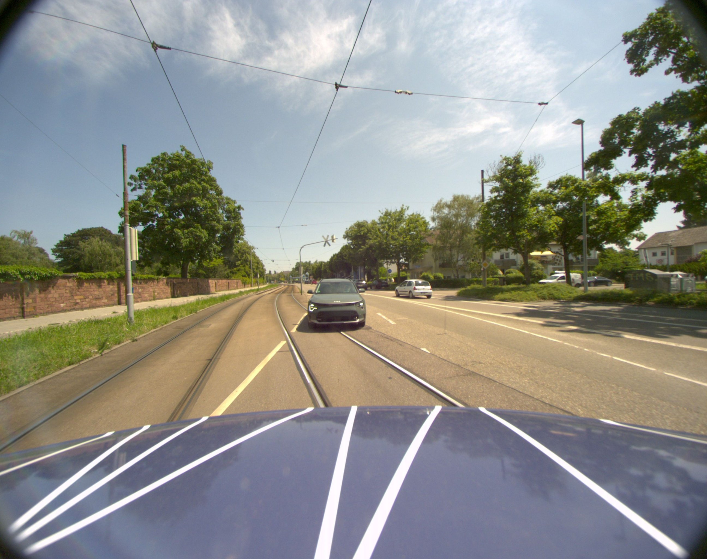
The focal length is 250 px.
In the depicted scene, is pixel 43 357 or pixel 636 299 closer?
pixel 43 357

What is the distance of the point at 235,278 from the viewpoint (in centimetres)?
5471

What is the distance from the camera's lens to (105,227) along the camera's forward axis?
66822 mm

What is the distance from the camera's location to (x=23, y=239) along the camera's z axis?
55.7m

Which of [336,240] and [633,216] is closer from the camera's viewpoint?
[633,216]

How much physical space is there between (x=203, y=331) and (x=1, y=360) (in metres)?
4.00

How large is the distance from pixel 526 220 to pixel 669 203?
8.16 metres

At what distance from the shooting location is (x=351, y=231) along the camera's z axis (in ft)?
189

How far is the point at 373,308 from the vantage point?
1394 centimetres

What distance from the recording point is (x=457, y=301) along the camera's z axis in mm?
17483

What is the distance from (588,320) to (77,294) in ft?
79.2

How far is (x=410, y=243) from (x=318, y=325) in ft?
91.1

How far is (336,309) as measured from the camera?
718cm

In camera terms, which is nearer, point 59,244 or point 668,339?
point 668,339

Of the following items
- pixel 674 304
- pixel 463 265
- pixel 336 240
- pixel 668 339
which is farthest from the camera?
pixel 463 265

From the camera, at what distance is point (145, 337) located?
757 cm

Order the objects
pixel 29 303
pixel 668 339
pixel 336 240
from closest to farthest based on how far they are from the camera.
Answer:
pixel 668 339 → pixel 29 303 → pixel 336 240

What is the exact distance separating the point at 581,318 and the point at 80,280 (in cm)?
2421

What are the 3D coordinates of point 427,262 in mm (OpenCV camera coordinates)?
(12666, -3402, 43450)

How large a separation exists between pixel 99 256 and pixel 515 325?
77597 mm

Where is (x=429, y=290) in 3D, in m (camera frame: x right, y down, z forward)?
(5.06, 0.56, 16.86)

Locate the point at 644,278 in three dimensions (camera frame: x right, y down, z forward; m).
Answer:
(19.00, -0.23, 16.28)

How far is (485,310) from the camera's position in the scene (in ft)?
39.3
